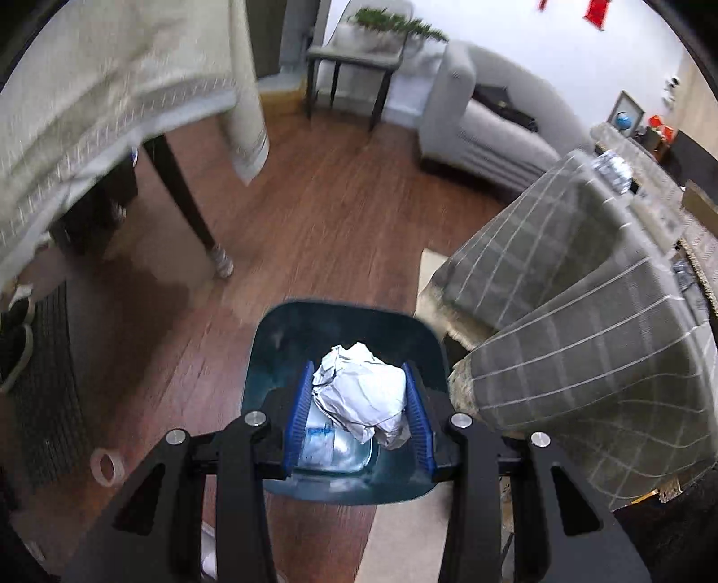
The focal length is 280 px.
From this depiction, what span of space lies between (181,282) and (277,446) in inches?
27.42

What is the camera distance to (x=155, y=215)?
0.714 metres

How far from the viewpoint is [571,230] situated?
0.201 metres

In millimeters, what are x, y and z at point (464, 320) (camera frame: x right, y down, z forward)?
(144, 31, 349)

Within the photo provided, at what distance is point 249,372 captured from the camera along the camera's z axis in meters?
0.265

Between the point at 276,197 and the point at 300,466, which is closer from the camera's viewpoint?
the point at 300,466

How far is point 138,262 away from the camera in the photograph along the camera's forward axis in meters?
0.611

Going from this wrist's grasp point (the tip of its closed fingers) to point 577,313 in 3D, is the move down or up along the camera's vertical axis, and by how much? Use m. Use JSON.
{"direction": "up", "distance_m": 0.022}

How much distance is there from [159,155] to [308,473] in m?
0.617

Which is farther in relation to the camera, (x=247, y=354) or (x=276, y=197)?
(x=276, y=197)

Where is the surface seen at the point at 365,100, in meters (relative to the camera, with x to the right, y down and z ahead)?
(0.049, -1.195, 1.357)

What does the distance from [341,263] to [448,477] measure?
0.690 metres

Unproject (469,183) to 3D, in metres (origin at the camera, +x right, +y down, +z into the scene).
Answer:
(0.535, -0.543, 1.150)

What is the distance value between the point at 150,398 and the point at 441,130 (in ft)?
4.081

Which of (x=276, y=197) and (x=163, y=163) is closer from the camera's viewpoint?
(x=163, y=163)

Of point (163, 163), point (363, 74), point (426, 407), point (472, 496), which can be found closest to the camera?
point (472, 496)

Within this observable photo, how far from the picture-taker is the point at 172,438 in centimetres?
6.0

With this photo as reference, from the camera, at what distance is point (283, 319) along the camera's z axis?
1.105ft

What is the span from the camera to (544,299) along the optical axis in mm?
245

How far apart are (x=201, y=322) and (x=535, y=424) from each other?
2.128 ft

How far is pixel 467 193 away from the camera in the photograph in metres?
1.084

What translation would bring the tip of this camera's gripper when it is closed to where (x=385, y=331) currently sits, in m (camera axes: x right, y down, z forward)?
(0.039, 0.011, 0.239)

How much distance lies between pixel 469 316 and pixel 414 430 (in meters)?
0.277

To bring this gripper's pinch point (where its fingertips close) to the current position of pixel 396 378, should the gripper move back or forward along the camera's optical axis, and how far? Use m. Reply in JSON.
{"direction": "back", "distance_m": 0.028}

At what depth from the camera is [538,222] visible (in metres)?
0.235

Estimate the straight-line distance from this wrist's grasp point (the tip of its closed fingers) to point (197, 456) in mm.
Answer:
85

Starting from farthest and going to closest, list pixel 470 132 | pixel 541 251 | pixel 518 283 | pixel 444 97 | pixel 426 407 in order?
pixel 470 132
pixel 444 97
pixel 518 283
pixel 541 251
pixel 426 407
